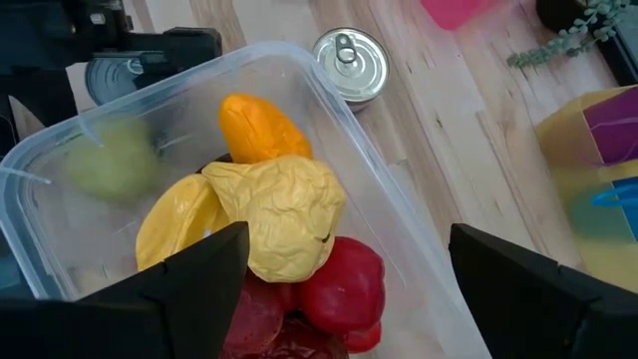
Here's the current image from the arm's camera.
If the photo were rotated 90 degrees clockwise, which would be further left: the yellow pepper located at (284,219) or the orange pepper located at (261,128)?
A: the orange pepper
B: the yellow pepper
B
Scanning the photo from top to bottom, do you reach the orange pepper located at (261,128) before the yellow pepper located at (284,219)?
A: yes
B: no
A
